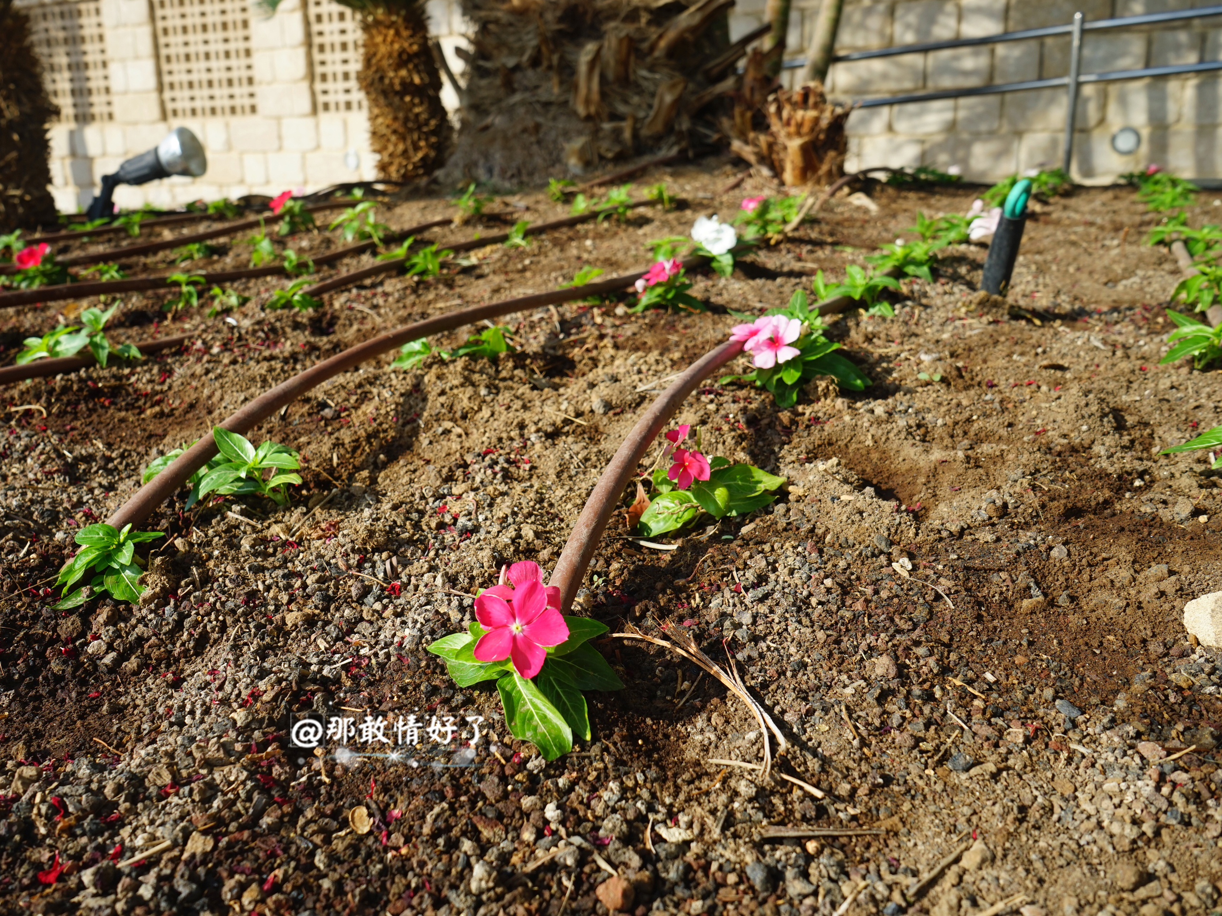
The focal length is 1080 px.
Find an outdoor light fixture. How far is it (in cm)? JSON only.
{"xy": [151, 168], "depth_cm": 255.0}
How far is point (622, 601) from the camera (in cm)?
111.3
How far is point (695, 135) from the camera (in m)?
2.821
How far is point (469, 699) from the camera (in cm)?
103.1
